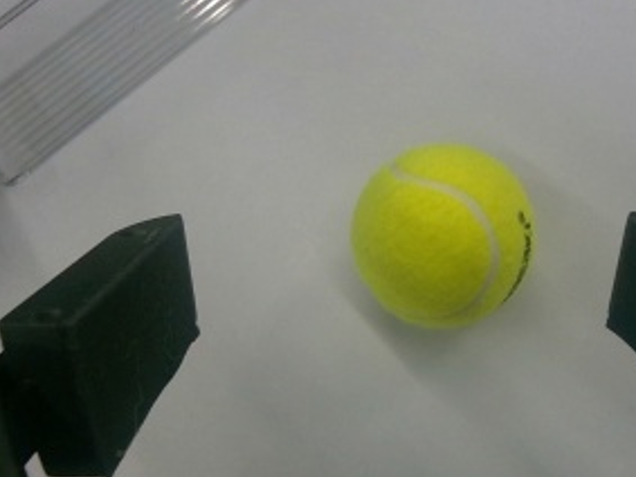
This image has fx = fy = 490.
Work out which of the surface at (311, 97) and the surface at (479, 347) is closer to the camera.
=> The surface at (479, 347)
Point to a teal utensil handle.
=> No teal utensil handle in view
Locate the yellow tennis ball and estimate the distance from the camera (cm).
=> (443, 235), 14.8 centimeters
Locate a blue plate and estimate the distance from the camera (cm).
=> Not in view
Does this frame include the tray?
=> Yep
